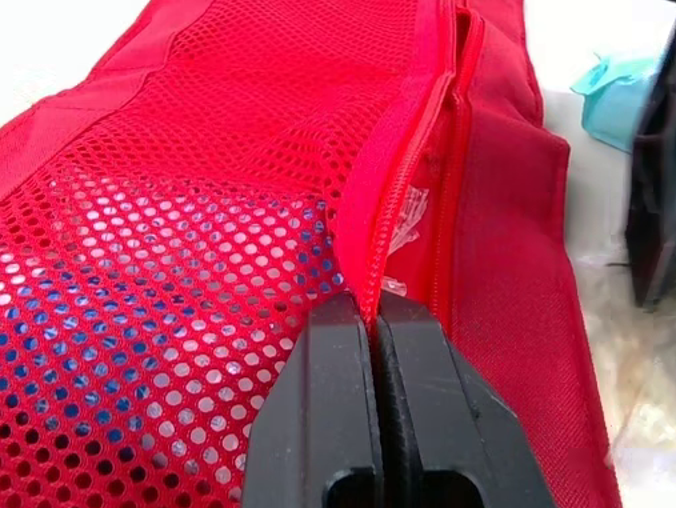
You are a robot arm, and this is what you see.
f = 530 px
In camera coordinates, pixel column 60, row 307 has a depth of 101 millimetres.
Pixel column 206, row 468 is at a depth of 85 millimetres.
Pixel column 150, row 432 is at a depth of 88 millimetres.
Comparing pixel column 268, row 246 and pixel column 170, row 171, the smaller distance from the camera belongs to pixel column 268, row 246.
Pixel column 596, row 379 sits 127 millimetres from the camera.
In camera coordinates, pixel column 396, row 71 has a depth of 189 millimetres.
